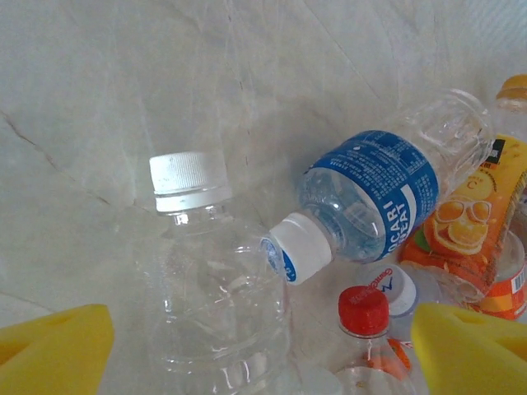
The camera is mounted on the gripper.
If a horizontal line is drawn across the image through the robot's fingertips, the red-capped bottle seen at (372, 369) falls below it.
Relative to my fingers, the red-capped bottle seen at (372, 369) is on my right.
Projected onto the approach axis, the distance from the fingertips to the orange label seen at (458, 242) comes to 13 cm.
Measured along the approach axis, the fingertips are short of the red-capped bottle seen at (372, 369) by 10 cm.
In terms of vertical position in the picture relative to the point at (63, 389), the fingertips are further up.
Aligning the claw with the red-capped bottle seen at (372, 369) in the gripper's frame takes 9 cm to the right and 16 cm down.
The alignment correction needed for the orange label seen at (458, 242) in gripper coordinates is 14 cm to the right and 6 cm down.
